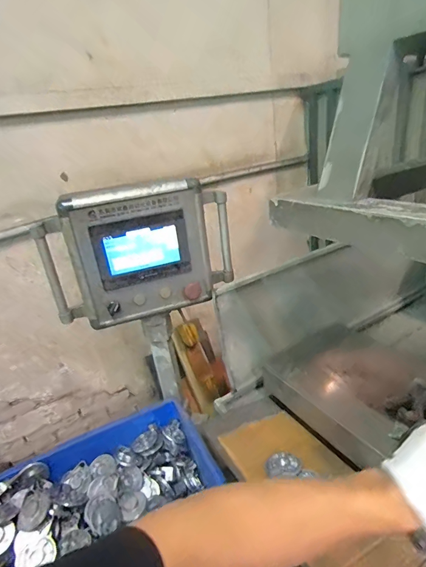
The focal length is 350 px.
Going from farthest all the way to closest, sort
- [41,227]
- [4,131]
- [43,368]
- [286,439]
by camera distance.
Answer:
[43,368]
[4,131]
[286,439]
[41,227]

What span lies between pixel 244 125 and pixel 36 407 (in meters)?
1.622

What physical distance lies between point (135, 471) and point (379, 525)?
0.628m

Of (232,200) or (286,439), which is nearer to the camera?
(286,439)

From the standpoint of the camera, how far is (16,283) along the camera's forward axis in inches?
50.37

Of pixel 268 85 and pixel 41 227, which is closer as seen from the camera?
pixel 41 227

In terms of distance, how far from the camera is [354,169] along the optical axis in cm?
37.1

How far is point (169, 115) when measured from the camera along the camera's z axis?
4.859ft

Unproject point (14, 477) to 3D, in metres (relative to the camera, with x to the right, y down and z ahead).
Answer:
(-0.421, 0.411, 0.735)

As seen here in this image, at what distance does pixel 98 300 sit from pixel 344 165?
1.838 ft

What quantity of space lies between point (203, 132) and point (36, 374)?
130.6 centimetres

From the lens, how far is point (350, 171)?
37.5cm

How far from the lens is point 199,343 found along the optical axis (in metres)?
1.649

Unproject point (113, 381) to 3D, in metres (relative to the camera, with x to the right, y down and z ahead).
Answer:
(-0.479, 0.471, 1.664)

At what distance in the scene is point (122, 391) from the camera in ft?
5.623

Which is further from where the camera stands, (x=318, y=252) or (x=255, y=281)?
(x=318, y=252)

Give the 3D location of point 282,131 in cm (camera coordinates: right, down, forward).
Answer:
(35.5, -77.3, 175.7)

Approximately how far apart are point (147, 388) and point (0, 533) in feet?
3.672

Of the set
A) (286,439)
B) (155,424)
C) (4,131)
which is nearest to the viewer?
(286,439)

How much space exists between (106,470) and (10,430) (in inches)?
37.48

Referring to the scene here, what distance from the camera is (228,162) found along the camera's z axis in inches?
69.91

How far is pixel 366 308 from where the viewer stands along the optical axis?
1027 millimetres

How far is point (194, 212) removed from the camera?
2.493 ft
